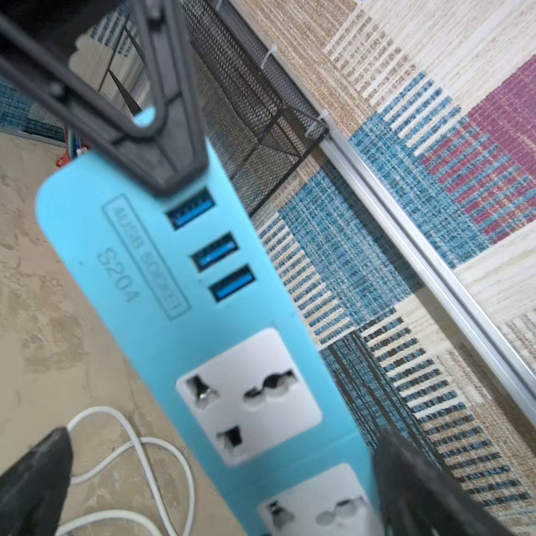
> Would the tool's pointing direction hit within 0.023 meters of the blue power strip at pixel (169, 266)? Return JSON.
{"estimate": false}
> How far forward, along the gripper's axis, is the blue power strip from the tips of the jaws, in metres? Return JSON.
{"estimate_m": 0.009}
